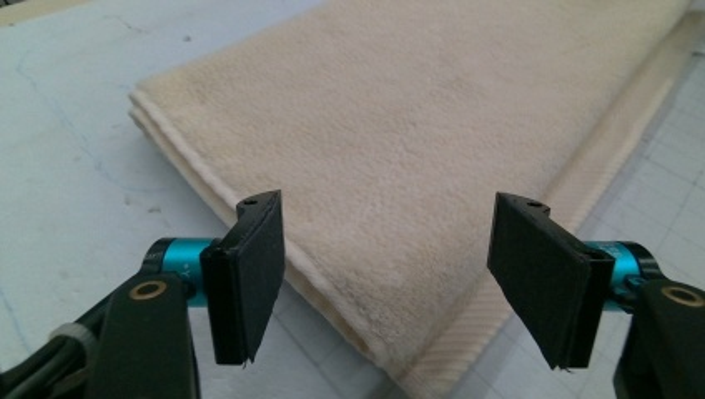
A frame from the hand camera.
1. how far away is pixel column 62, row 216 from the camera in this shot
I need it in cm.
16.0
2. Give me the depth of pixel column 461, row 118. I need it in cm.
19.4
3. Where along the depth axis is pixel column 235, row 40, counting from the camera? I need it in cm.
24.7
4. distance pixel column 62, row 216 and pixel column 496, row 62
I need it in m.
0.249
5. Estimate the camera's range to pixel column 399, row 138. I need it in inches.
7.2
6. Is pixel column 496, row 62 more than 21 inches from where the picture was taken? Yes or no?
no
